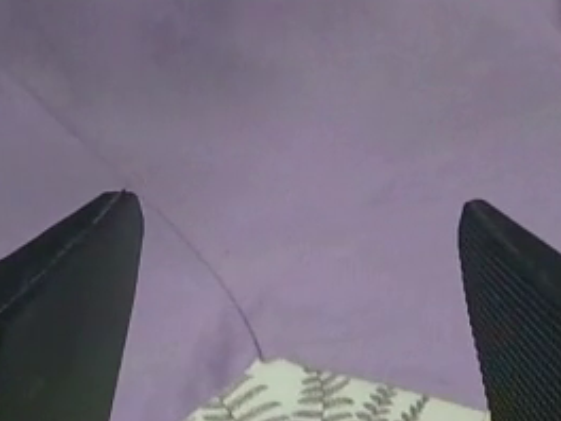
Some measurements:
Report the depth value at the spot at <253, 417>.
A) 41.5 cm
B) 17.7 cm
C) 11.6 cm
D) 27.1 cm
D) 27.1 cm
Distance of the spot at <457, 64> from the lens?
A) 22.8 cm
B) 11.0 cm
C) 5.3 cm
A) 22.8 cm
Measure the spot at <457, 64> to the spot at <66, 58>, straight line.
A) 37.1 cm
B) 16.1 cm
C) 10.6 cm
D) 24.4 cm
C) 10.6 cm
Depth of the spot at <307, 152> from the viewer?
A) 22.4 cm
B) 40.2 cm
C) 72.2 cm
A) 22.4 cm
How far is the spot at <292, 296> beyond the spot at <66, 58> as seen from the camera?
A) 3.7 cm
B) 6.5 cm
B) 6.5 cm
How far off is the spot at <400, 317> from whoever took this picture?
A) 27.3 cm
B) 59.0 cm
A) 27.3 cm
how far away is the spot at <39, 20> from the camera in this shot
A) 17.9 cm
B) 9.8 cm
A) 17.9 cm
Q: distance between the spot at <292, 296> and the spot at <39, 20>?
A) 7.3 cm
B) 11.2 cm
B) 11.2 cm
